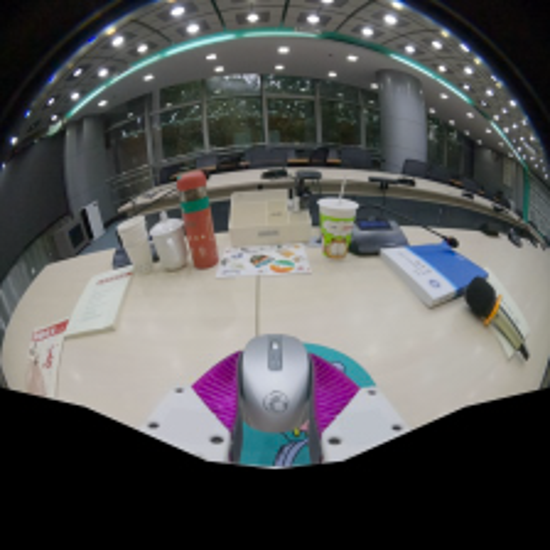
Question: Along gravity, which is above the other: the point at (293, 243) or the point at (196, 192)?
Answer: point at (196, 192)

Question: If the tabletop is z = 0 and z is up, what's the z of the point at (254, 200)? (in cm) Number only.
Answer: 9.8

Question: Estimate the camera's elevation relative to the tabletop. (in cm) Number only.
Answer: 25.8

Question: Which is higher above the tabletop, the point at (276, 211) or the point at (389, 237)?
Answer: point at (276, 211)

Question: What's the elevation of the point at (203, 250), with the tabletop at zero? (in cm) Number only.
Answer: 5.0

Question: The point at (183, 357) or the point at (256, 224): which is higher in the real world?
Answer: point at (256, 224)

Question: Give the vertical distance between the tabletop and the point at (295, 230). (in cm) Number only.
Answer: 3.4

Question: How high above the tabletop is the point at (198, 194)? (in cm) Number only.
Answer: 17.5

